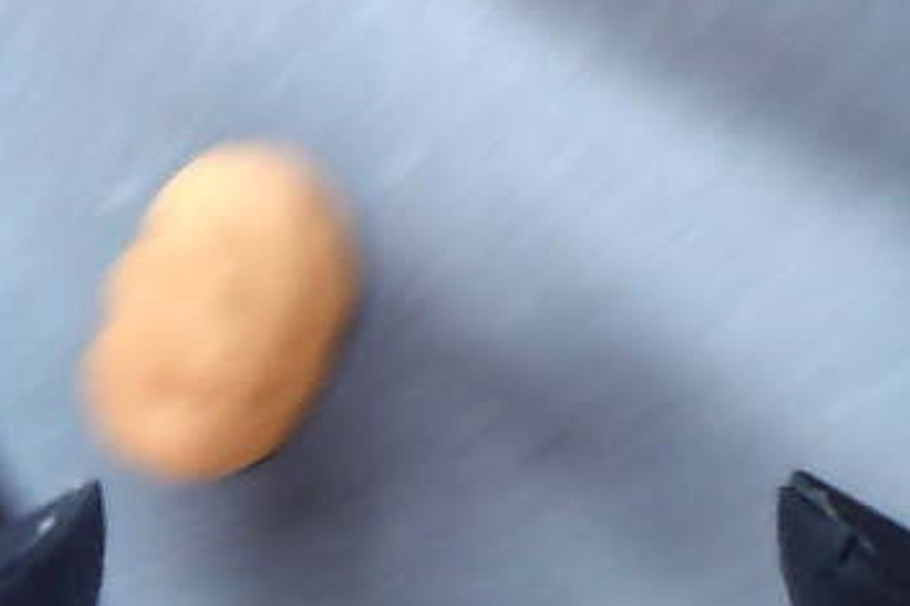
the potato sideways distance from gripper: Left by 0.055 metres.
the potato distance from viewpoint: 0.304 metres.
